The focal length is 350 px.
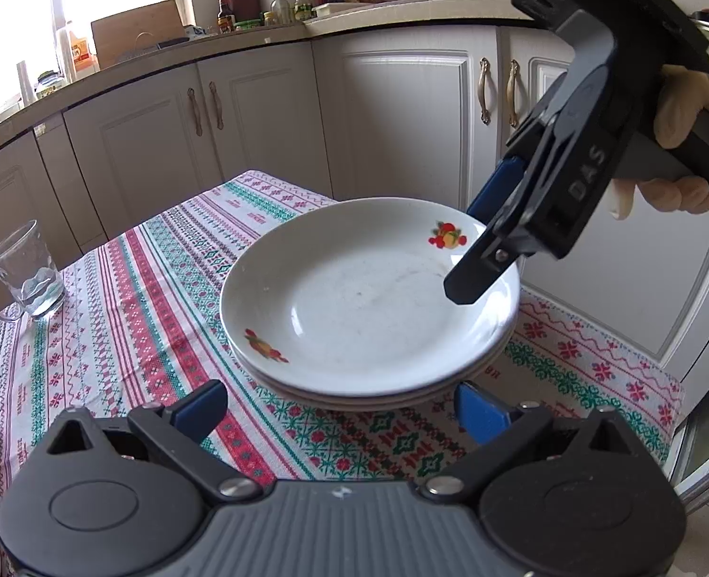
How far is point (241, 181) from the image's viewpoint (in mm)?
485

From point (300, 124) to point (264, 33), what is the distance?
32.8 cm

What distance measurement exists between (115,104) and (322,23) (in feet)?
1.916

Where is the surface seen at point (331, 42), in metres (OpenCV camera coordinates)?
(-0.058, -0.710, 0.841)

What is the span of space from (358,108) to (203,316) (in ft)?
2.836

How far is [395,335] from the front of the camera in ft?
0.660

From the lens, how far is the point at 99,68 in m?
0.810

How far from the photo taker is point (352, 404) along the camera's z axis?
0.143 meters

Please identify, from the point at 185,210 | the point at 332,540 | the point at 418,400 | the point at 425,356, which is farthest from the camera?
the point at 185,210

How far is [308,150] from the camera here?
3.583 feet

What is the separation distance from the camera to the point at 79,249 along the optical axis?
73.5cm

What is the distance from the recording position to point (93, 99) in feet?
1.945

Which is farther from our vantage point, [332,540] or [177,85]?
[177,85]

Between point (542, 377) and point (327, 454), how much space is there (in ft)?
0.429

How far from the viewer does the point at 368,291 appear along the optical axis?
231 millimetres

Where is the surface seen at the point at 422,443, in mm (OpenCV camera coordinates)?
(35, 79, 165)

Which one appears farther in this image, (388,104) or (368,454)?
(388,104)

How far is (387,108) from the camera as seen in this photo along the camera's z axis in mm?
840

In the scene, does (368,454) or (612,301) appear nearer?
(368,454)

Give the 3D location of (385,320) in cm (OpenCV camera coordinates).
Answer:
(1.9, 1.9, 21.1)

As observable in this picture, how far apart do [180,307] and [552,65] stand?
693 mm

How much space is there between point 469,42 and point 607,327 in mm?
673

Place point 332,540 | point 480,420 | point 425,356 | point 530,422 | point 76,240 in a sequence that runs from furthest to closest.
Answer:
point 76,240, point 425,356, point 480,420, point 530,422, point 332,540
